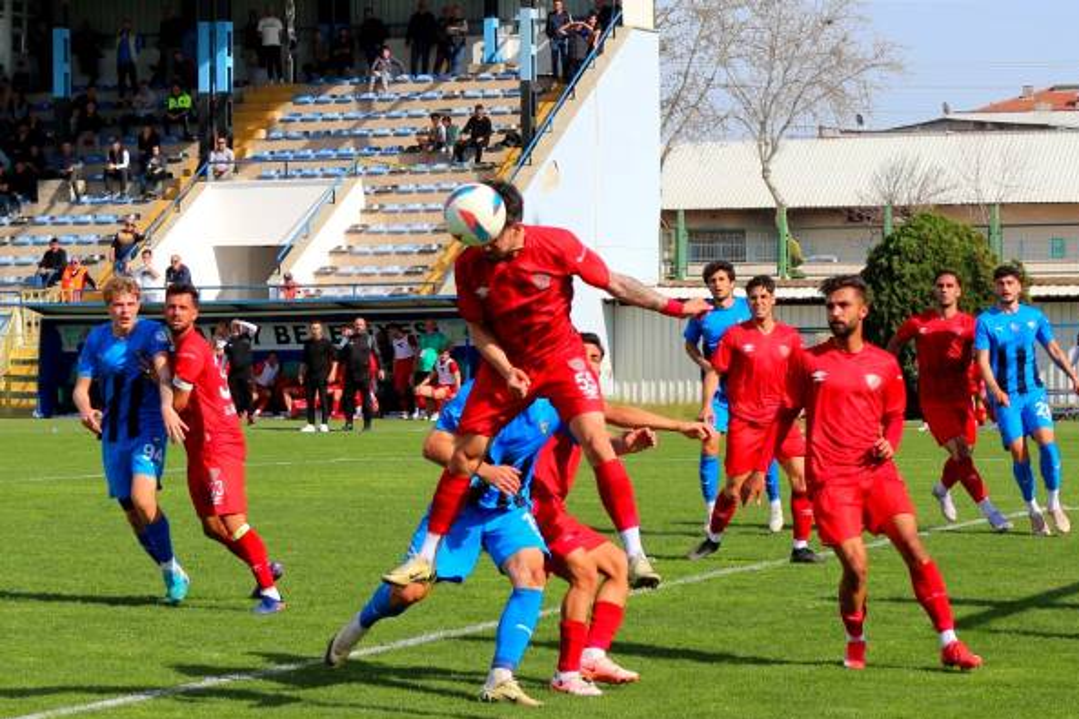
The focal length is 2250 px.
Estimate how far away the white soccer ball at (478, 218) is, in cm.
1018.8
